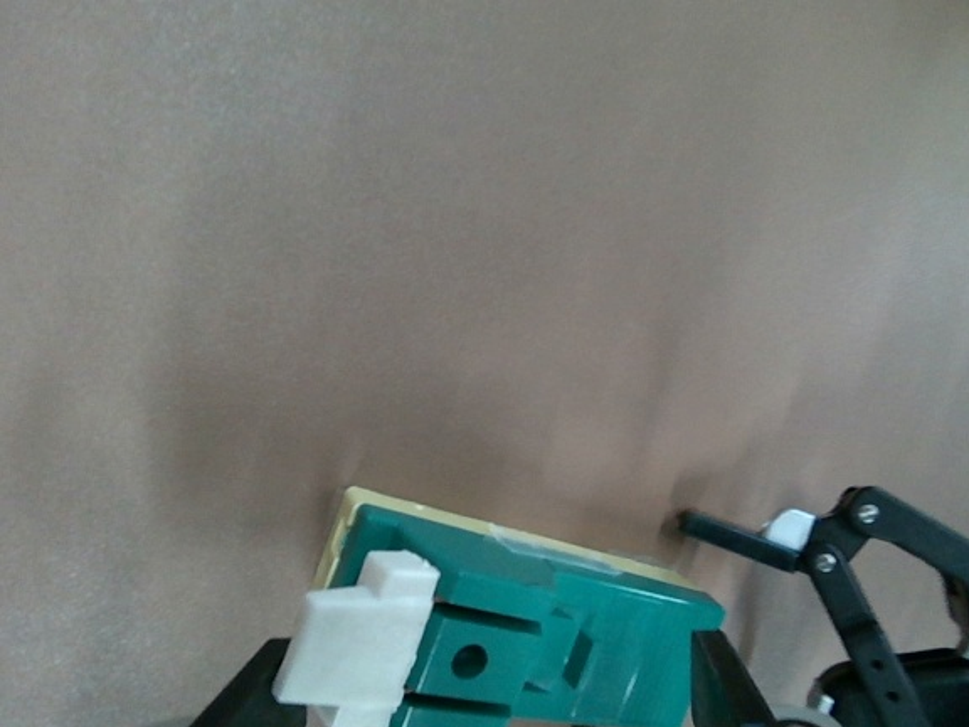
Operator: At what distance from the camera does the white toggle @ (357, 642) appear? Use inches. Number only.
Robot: 5.5
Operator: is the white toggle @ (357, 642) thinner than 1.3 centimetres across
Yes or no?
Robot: no
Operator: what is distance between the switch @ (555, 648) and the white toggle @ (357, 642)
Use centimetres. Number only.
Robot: 6.1
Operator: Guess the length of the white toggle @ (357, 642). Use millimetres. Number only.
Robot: 42
